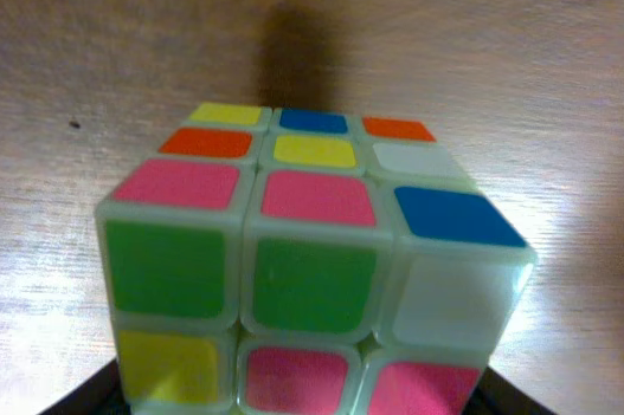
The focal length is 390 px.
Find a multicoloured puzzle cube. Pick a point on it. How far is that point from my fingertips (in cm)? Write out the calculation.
Where the fingertips would meet: pixel (294, 339), depth ≈ 9.5 cm
Multicoloured puzzle cube: pixel (317, 263), depth ≈ 5.0 cm
Forward = object depth − fingertip depth = 5.0 − 9.5 = -4.5 cm
Right of the fingertips ≈ 0.3 cm
Down from the fingertips ≈ -2.6 cm
Distance = √(forward² + right² + down²) = √((-4.5)² + 0.3² + (-2.6)²) = 5.2 cm
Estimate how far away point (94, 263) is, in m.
0.140
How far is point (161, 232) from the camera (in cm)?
4.9
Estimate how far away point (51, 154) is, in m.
0.120
